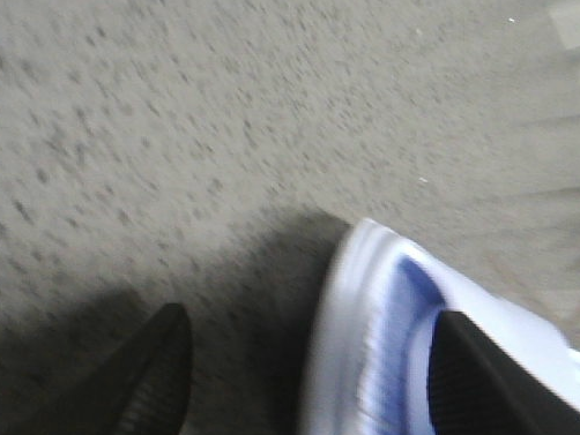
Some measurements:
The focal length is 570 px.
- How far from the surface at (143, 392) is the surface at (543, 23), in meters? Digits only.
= 0.554
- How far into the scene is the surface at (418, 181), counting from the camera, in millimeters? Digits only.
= 269
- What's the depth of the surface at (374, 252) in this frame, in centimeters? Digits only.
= 17.5
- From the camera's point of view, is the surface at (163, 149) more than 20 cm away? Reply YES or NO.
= NO
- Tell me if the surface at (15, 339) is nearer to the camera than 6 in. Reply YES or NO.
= YES
